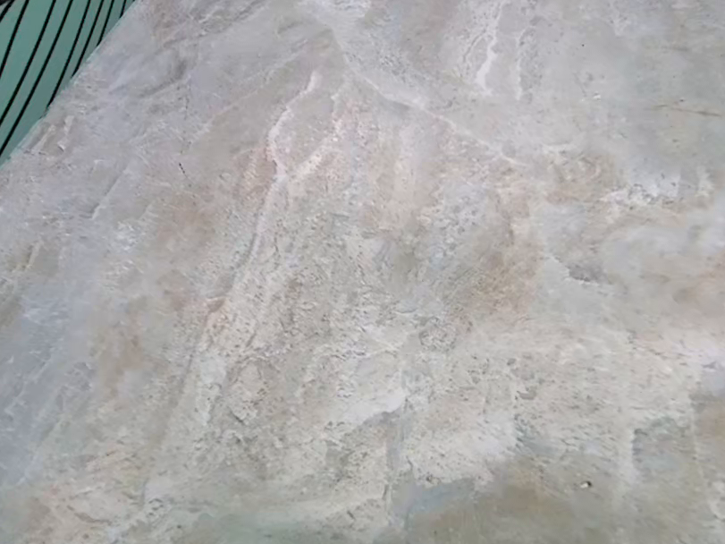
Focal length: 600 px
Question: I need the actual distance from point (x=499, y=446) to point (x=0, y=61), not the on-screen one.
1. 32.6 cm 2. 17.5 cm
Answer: 1. 32.6 cm

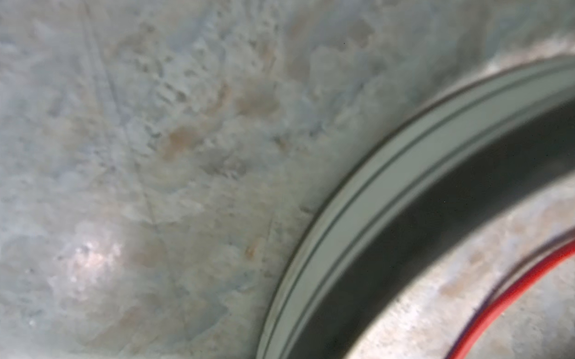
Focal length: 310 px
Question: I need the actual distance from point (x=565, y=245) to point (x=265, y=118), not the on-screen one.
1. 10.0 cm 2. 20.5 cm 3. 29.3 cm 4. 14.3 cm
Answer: 1. 10.0 cm

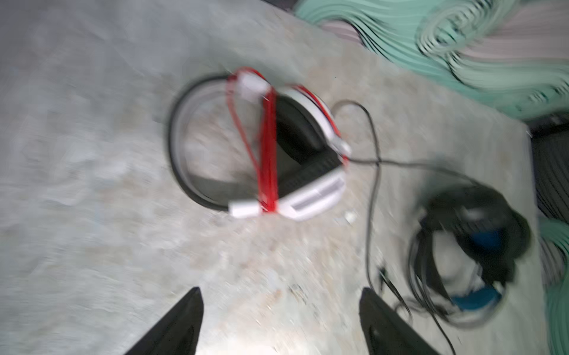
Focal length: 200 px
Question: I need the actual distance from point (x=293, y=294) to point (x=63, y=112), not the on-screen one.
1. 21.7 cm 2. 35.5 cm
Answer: 2. 35.5 cm

